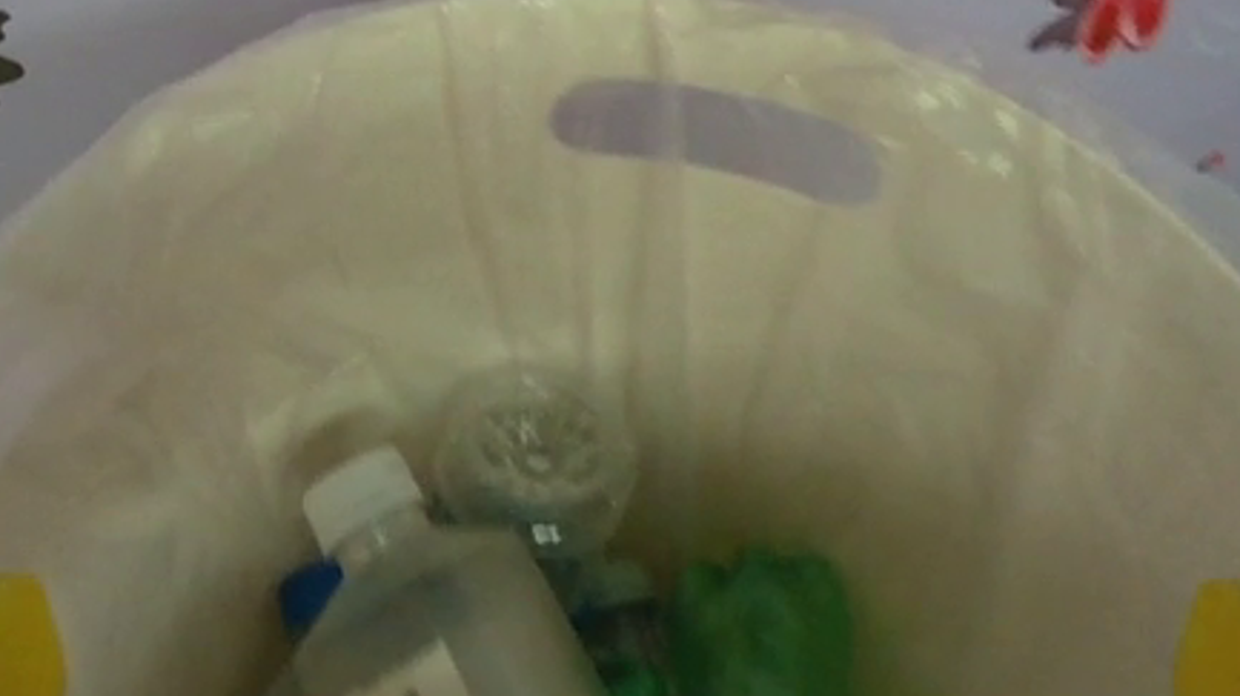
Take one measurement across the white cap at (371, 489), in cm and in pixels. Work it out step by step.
True span ≈ 2.9 cm
Endpoints: (311, 523), (407, 470)
Apparent span = √((407 - 311)² + (523 - 470)²) = 110 px
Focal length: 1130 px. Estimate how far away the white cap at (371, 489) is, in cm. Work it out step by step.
Distance = focal length × true span / apparent span = 1130 × 2.9 / 110 = 29.8 cm
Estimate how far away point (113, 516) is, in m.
0.247
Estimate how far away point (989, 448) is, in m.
0.299
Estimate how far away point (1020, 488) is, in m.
0.292
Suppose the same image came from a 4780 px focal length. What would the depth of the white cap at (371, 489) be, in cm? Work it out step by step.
Distance = focal length × true span / apparent span = 4780 × 2.9 / 110 = 126.0 cm
